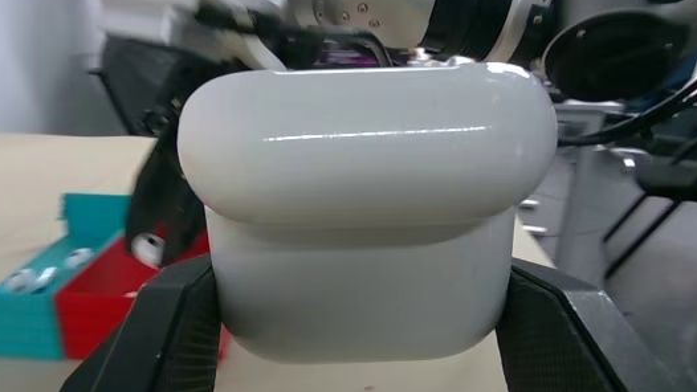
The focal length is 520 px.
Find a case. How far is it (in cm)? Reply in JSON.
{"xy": [362, 203], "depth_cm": 7.3}
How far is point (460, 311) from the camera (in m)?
0.08
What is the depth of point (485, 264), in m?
0.08
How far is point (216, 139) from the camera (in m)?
0.07
